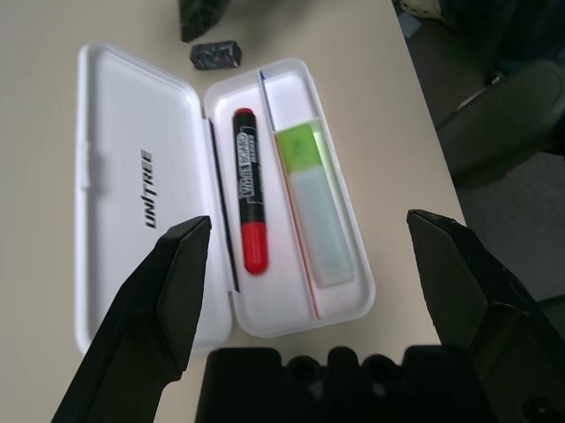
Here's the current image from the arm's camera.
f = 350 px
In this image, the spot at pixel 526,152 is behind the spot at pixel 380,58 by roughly 10 centimeters.
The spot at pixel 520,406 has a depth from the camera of 7 centimeters.
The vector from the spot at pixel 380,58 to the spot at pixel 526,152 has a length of 22 centimeters.
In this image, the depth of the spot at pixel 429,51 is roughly 110 centimeters.
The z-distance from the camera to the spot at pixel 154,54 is 32 centimeters.
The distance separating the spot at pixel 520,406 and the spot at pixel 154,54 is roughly 35 centimeters.
